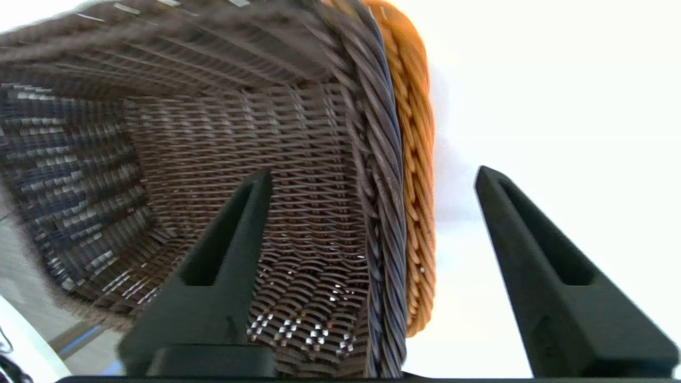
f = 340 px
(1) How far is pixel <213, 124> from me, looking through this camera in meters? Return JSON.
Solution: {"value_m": 0.324}
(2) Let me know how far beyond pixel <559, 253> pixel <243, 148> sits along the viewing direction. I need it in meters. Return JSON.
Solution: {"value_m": 0.228}
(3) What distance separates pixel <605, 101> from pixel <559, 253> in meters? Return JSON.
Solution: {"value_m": 0.194}
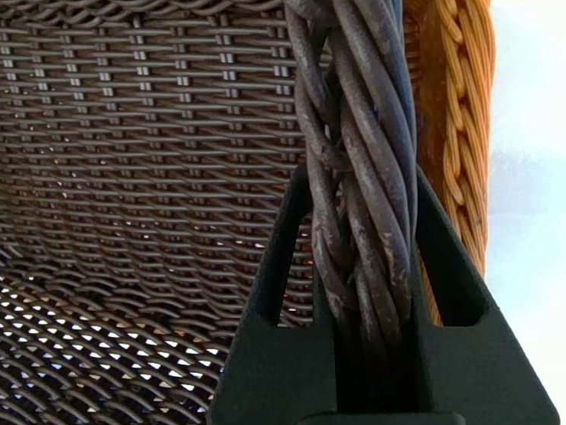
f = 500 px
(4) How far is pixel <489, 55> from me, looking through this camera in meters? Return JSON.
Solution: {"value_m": 0.147}
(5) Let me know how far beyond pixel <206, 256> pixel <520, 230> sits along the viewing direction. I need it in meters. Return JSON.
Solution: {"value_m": 0.046}
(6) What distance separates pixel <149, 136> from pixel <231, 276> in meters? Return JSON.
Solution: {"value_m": 0.073}
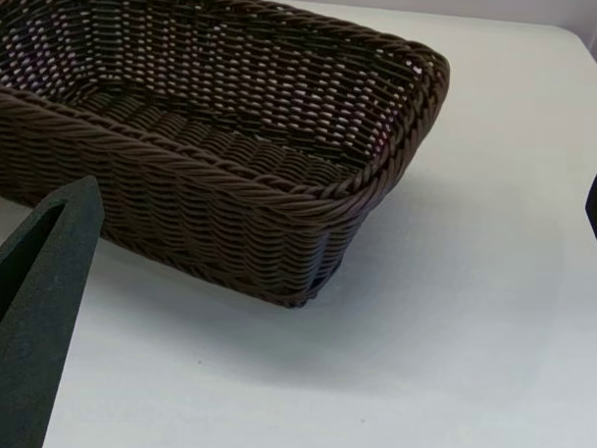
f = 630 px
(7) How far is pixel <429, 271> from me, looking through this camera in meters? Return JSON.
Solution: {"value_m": 0.381}
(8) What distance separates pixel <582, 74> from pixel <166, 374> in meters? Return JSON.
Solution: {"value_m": 0.505}
